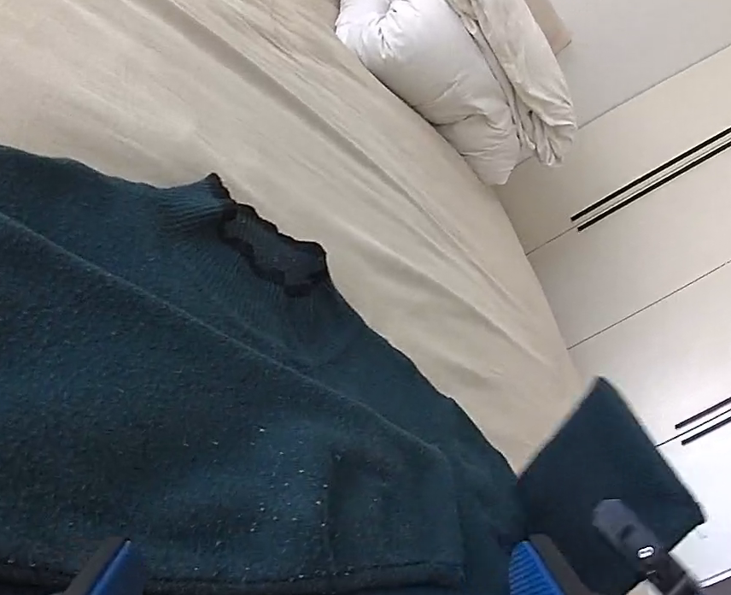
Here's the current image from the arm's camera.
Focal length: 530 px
1. How far from the camera would you say pixel (x=145, y=126) is? Reply in plain English.
Roughly 287 mm.
2. Which is further off, pixel (x=224, y=152) or pixel (x=328, y=244)? Reply in plain English.
That's pixel (x=328, y=244).
3. Report the depth value at pixel (x=430, y=17). Reply in plain English.
1008 mm or so.
4. Check: pixel (x=576, y=452) nearer than 300 mm to camera?
no
5. Is pixel (x=558, y=13) nearer to the point the photo was taken from than pixel (x=383, y=71)?
no
6. distance pixel (x=224, y=152) and pixel (x=145, y=126)
Reply in plain English.
Best guess: 67 mm.
